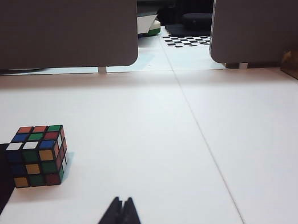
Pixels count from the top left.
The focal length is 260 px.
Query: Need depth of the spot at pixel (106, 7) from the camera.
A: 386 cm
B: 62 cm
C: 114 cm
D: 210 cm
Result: B
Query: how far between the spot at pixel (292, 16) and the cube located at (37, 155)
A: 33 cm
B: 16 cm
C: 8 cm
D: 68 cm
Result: D
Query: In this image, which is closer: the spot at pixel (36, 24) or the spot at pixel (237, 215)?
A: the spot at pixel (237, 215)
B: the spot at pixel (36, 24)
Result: A
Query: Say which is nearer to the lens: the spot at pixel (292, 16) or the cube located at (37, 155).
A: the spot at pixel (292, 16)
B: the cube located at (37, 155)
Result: B
